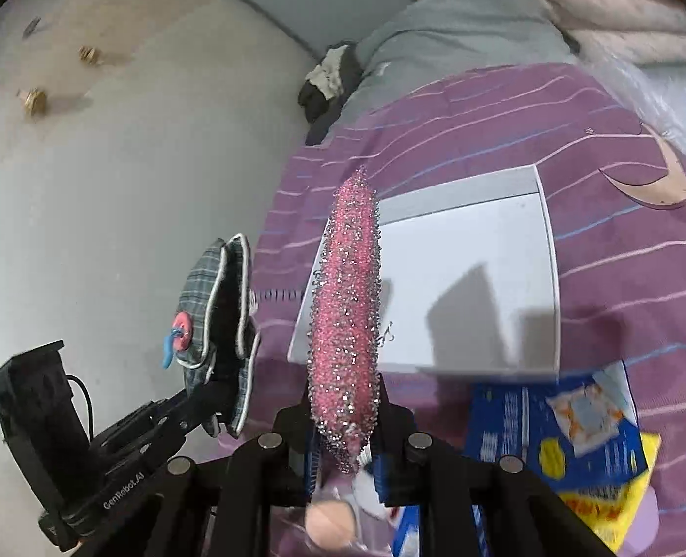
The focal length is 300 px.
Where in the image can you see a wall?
(89, 195)

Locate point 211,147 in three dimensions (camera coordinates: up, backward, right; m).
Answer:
(0.304, -0.595, -0.296)

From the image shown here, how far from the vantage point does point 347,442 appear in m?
0.060

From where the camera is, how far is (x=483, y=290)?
0.249m

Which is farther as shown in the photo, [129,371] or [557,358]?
[129,371]

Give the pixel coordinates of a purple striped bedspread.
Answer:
(631, 195)

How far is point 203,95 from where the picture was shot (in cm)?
58.0

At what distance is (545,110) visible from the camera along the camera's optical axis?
0.806 feet

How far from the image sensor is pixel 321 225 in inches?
16.92

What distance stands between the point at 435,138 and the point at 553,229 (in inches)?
7.35

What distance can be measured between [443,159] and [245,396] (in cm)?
32.0

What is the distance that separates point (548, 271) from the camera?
0.212m

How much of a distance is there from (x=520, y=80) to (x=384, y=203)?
267 millimetres

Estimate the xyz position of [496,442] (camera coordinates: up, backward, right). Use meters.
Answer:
(-0.098, -0.147, 0.095)

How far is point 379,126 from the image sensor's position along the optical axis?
42.1 cm

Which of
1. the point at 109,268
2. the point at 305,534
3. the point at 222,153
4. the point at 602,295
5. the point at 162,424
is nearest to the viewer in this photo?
the point at 162,424

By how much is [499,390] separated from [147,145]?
0.687 metres

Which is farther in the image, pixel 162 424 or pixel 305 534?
pixel 305 534

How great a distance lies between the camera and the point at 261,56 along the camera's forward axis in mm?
724
